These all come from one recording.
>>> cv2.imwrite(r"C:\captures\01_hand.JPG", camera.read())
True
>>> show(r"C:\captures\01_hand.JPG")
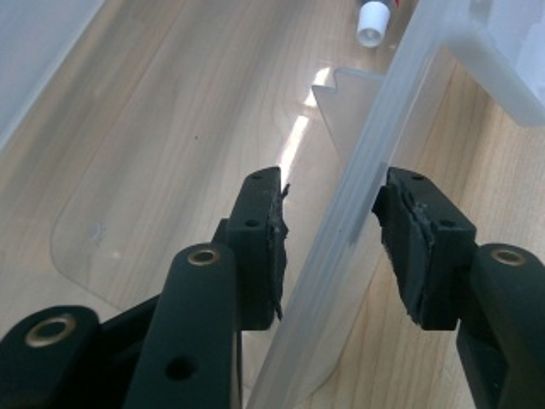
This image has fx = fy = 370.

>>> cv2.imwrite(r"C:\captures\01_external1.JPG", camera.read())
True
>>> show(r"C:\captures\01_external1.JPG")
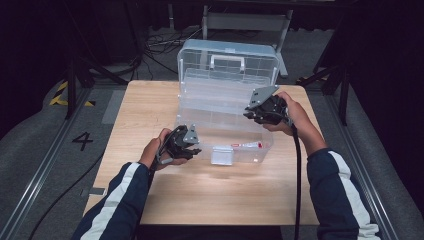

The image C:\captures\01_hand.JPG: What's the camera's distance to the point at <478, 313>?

About 0.068 m.

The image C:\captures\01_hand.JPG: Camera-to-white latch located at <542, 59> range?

The white latch located at <542, 59> sits about 0.102 m away.

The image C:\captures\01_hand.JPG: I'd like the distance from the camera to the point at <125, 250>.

I'd say 0.201 m.

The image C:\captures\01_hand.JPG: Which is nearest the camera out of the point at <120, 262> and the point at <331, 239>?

Pretty sure it's the point at <331, 239>.

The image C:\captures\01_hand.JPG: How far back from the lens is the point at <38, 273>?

Estimated at 0.216 m.

